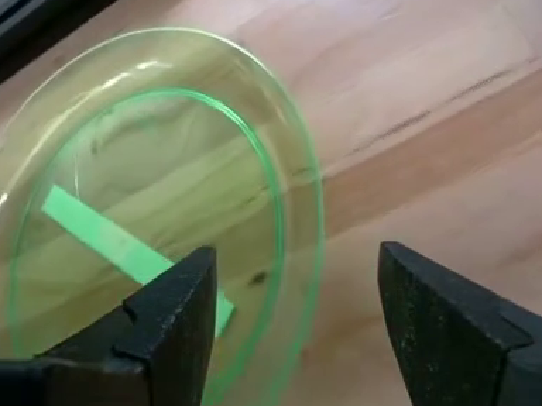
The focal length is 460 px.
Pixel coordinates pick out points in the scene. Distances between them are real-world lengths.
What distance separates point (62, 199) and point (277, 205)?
0.096 meters

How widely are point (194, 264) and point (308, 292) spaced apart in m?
0.052

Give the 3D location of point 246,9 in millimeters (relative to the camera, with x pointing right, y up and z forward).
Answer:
(-10, 74, 171)

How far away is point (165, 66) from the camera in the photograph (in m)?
0.180

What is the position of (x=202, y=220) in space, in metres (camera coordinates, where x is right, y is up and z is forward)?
(-0.023, -0.006, 0.154)

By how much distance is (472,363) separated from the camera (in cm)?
6.9

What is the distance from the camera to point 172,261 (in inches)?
6.12

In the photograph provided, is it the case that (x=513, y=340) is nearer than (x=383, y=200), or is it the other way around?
(x=513, y=340)

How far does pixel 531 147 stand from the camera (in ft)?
0.392

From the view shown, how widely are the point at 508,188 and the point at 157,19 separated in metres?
0.150

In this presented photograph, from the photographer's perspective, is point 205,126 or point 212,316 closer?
point 212,316

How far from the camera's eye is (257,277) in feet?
0.464

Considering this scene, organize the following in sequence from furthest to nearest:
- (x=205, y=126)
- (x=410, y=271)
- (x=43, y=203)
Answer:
1. (x=43, y=203)
2. (x=205, y=126)
3. (x=410, y=271)

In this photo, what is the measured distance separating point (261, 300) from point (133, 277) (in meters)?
0.051

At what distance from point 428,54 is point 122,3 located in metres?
0.139

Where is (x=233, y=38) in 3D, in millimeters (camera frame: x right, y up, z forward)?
(-14, 62, 170)

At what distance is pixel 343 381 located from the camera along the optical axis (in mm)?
123

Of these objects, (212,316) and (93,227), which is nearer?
(212,316)

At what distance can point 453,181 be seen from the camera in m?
0.125

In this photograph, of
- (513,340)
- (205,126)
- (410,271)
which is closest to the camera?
(513,340)

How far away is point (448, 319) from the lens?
0.247 feet

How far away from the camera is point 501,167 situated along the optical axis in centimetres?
12.1
